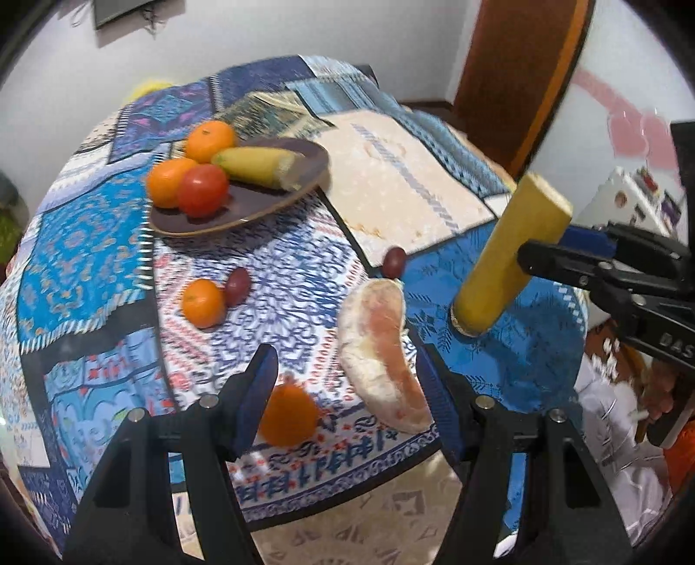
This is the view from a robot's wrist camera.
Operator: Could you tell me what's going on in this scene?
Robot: A robot gripper reaches over a round table covered with a patchwork-patterned cloth, where fruit and other food pieces are scattered around a dark plate. A second black gripper on the right is by an upright yellow piece. There is a pale wall and a brown door in the background.
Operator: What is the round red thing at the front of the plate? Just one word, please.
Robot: Tomato
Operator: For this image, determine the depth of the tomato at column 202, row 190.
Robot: 7.4 inches
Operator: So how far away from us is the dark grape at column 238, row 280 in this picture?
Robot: 7.1 inches
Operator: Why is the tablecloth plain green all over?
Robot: It isn't plain green; it's a patchwork of patterned blue, white, cream and dark pieces.
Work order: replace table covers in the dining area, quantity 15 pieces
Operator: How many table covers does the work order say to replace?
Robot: The work order says to replace 15 pieces.
